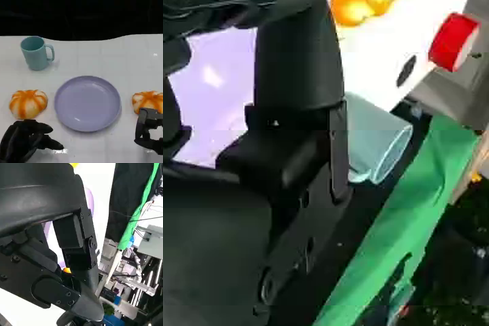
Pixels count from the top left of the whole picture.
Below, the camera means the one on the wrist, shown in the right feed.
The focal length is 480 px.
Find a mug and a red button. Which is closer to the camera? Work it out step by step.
Mug: at (374, 147), depth ≈ 49.6 cm
Red button: at (451, 40), depth ≈ 79.0 cm
Comparison: 49.6 < 79.0
Answer: mug
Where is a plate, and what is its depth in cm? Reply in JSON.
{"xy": [224, 87], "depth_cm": 36.3}
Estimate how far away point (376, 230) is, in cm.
101.2
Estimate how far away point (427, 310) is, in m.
4.098
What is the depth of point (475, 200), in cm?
366.3
